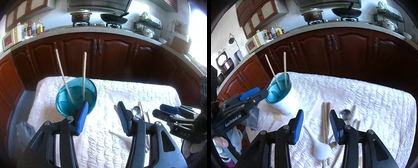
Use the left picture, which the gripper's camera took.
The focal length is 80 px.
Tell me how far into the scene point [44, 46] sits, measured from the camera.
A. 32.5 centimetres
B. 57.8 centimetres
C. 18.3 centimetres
B. 57.8 centimetres
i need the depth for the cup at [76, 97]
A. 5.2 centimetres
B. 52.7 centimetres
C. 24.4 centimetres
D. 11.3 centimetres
C. 24.4 centimetres
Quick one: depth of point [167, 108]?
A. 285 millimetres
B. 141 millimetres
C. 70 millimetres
B. 141 millimetres
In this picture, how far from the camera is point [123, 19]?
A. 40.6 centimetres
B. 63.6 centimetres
B. 63.6 centimetres
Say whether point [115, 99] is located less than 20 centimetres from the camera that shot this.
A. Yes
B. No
B. No
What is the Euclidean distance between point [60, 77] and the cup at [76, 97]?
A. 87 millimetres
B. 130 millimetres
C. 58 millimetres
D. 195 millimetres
D. 195 millimetres
